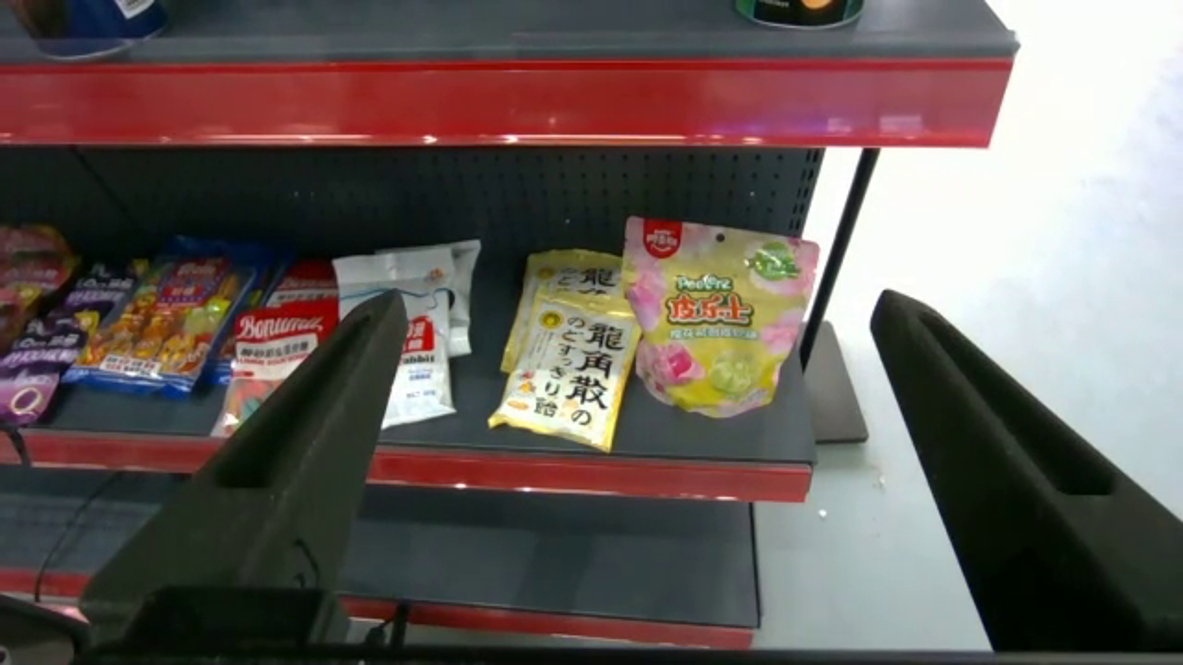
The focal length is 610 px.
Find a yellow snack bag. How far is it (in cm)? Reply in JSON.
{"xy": [568, 377], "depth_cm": 64.6}
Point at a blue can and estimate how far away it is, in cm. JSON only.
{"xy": [80, 28], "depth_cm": 29.6}
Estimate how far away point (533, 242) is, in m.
0.801
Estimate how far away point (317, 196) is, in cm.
76.0
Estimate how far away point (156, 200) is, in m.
0.786
